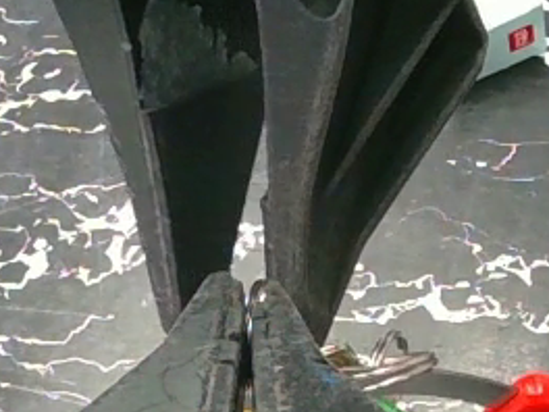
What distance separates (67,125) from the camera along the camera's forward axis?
0.515m

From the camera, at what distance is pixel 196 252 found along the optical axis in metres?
0.187

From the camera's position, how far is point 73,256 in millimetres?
454

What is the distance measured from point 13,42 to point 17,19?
0.022 meters

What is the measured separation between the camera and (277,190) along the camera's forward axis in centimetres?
15.6

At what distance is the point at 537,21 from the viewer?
41.5 cm

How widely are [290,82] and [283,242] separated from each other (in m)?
0.029

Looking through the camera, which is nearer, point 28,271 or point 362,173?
point 362,173

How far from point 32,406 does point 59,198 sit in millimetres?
120

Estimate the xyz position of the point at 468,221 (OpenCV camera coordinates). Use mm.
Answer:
(84, 6, 391)

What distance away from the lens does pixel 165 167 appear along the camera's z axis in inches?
6.86

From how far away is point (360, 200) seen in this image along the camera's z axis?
0.173 m

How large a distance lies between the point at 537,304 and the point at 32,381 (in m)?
0.229

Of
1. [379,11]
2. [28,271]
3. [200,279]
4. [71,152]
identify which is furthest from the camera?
[71,152]

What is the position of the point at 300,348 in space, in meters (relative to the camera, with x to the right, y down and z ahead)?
(0.003, 0.017, 0.108)

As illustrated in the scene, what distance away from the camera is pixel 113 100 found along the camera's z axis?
0.555 feet

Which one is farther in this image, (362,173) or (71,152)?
(71,152)

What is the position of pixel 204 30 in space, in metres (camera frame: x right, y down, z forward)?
(-0.014, -0.036, 0.181)

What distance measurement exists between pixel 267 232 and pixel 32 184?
0.361 metres

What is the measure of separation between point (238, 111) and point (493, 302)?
20.3 centimetres

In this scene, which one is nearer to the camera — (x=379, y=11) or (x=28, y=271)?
(x=379, y=11)

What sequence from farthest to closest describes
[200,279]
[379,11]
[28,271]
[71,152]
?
[71,152] → [28,271] → [200,279] → [379,11]

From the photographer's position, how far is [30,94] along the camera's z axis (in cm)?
54.2
